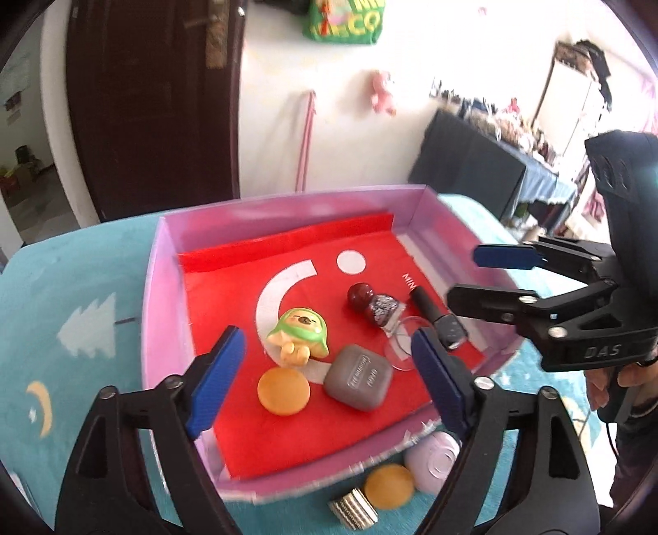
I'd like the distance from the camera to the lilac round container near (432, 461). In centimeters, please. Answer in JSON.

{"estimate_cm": 13.0}

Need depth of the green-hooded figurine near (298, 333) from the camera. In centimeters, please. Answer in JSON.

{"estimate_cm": 18.0}

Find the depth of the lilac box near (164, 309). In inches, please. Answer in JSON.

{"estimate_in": 6.4}

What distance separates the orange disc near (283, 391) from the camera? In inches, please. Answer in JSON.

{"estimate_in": 6.4}

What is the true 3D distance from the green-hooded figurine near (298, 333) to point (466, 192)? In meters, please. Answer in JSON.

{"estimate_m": 1.302}

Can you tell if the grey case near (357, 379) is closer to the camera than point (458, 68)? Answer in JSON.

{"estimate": true}

